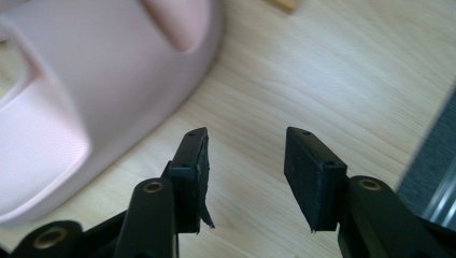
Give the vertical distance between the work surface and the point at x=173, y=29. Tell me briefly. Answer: Its height is 22 millimetres.
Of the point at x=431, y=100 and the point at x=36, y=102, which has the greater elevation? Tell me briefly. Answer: The point at x=36, y=102 is higher.
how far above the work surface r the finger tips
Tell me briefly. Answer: The drop is 89 millimetres.
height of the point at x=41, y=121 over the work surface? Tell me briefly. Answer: Its height is 29 millimetres.
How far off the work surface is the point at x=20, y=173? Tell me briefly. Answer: Its height is 31 millimetres.
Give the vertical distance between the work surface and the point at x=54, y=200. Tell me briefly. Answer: It's 19 millimetres up.
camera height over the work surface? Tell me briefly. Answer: The camera is at 202 millimetres.
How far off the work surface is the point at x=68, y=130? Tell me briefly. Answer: It's 28 millimetres up.
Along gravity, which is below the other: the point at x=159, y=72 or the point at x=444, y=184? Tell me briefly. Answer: It's the point at x=444, y=184.
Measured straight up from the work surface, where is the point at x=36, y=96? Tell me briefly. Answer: It's 30 millimetres up.
